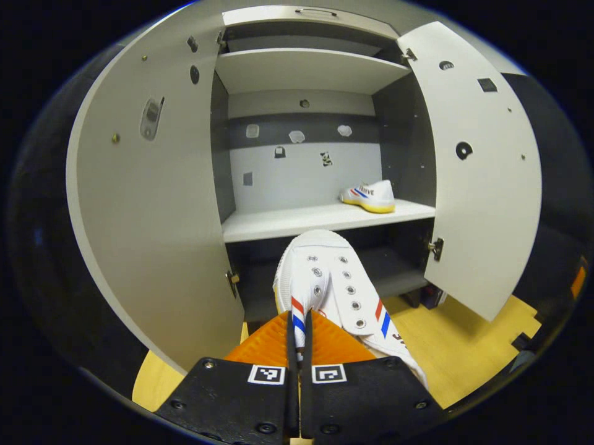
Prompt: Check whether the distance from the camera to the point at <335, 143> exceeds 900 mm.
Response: No

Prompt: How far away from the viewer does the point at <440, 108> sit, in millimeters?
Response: Depth: 251 mm.

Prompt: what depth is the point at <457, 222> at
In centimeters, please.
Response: Somewhere near 28.7 cm.

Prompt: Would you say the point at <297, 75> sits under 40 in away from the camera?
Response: Yes

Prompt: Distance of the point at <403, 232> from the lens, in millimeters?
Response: 490 mm or so.

